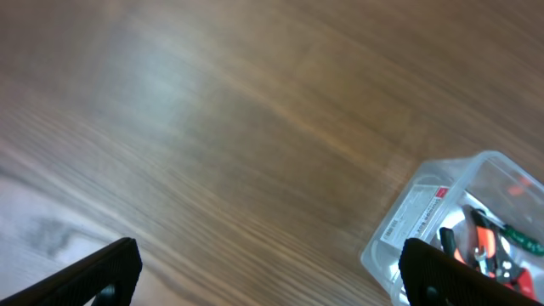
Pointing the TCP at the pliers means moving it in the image down.
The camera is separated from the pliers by 14 in.
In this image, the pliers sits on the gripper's right.
